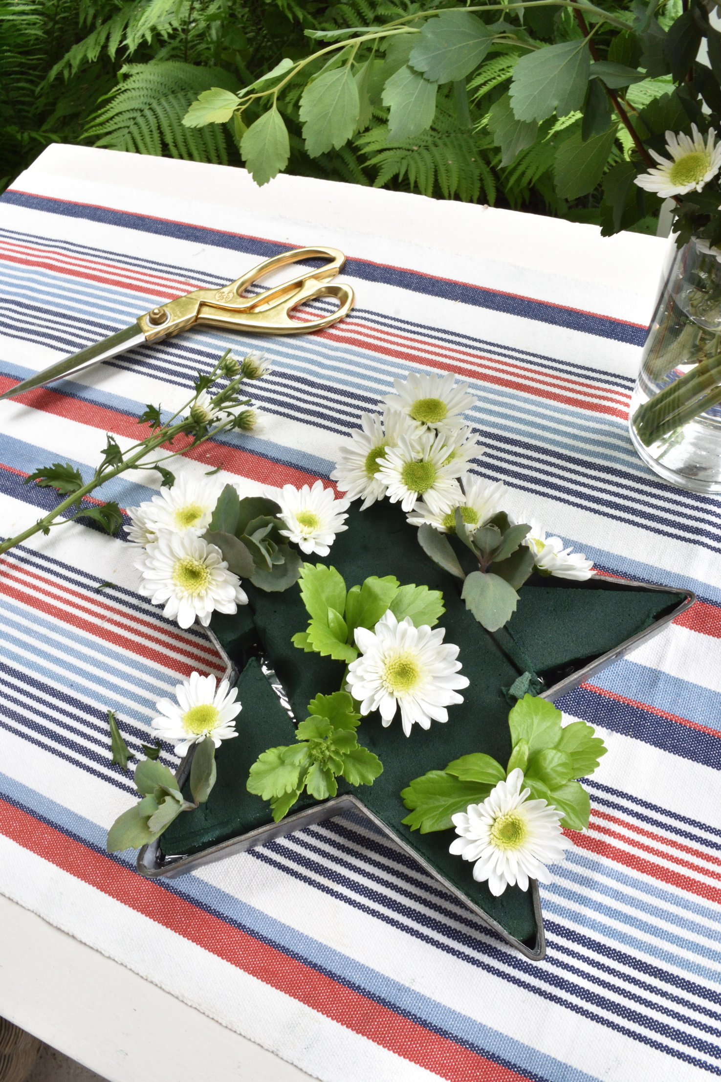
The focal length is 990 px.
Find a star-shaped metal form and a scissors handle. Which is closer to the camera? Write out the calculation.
Star-shaped metal form: pixel (470, 727), depth ~ 42.3 cm
Scissors handle: pixel (258, 304), depth ~ 61.3 cm
Depths: 42.3 < 61.3
Closer: star-shaped metal form
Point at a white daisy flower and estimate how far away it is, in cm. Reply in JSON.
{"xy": [405, 672], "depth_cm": 40.2}
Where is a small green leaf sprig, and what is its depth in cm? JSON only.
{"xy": [529, 755], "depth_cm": 40.3}
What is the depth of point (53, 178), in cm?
72.0
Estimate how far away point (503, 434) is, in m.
0.555
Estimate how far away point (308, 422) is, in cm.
57.1
